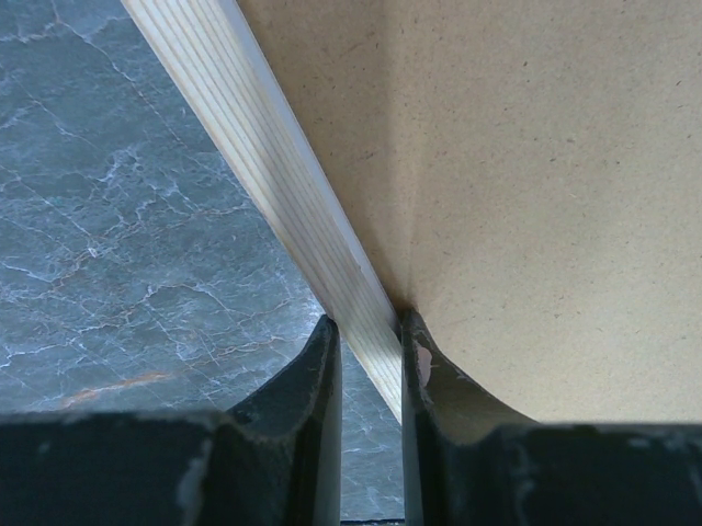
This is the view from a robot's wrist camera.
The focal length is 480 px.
1. whats closer to the camera the point at (559, 414) or the point at (518, 284)
The point at (518, 284).
2. What's the camera's distance to the point at (89, 105)? Measure in millimetres.
114 millimetres.
3. how far apart the point at (189, 180) and the point at (418, 147)
Measure in millimetres.
60 millimetres.
4. Determine whether the point at (418, 147) is located at a distance greater than 50 millimetres from the camera.
Yes.
5. How far is the point at (559, 414) located from the point at (89, 105)? Measure in millimetres.
199 millimetres.
